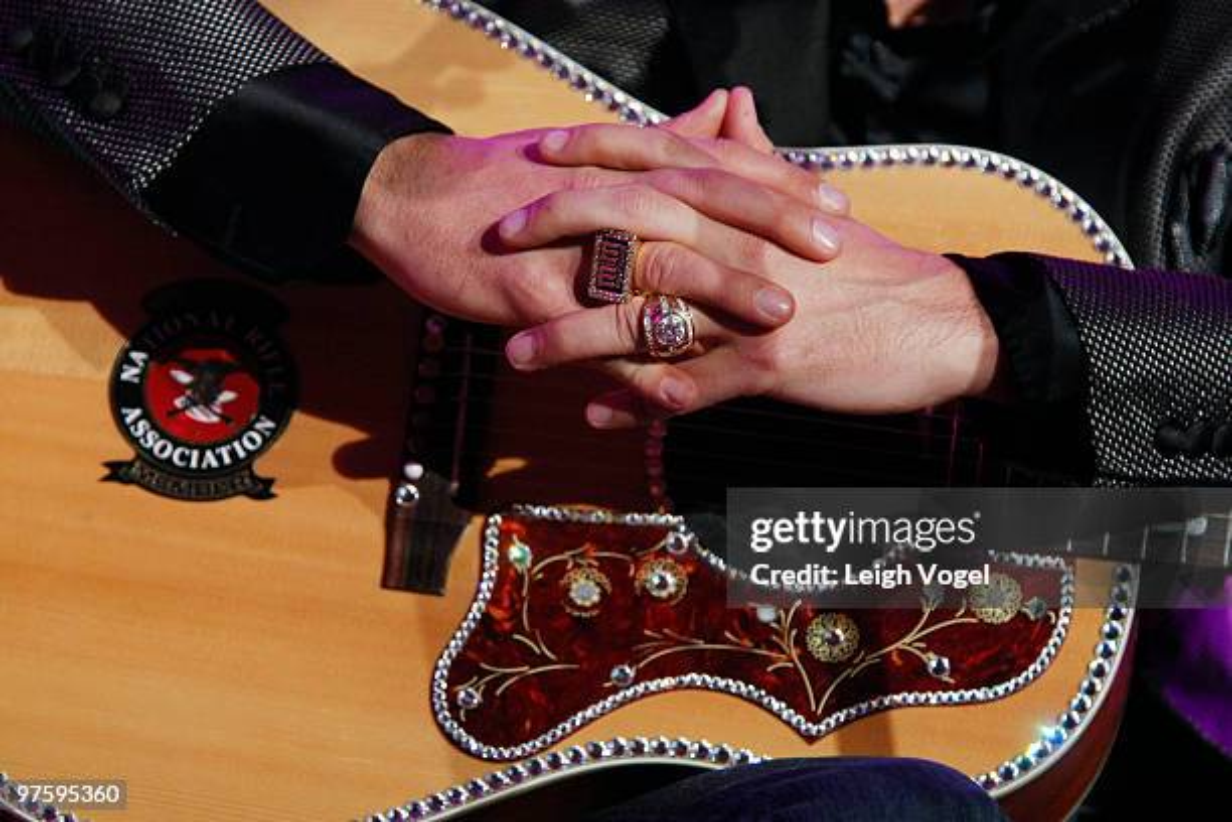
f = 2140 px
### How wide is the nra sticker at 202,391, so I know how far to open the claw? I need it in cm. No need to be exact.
7 cm or so.

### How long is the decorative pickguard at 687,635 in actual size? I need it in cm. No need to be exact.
Roughly 22 cm at its longest.

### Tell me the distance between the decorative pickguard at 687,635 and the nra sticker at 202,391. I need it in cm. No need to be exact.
Around 20 cm, point to point.

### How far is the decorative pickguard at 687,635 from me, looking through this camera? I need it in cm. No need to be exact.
Around 77 cm.

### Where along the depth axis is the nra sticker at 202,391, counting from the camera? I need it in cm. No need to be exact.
Approximately 80 cm.

